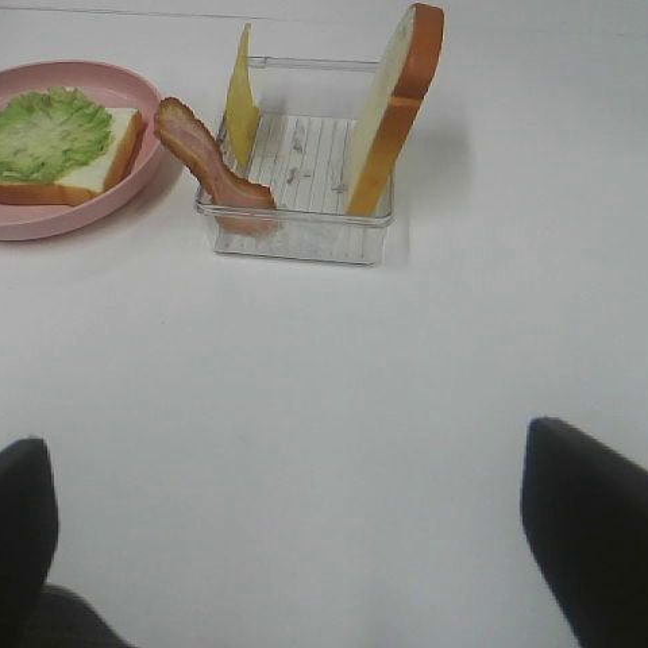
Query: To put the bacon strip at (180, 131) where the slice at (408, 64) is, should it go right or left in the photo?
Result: right
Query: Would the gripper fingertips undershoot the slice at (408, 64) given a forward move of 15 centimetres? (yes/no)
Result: yes
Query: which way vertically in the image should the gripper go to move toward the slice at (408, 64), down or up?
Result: up
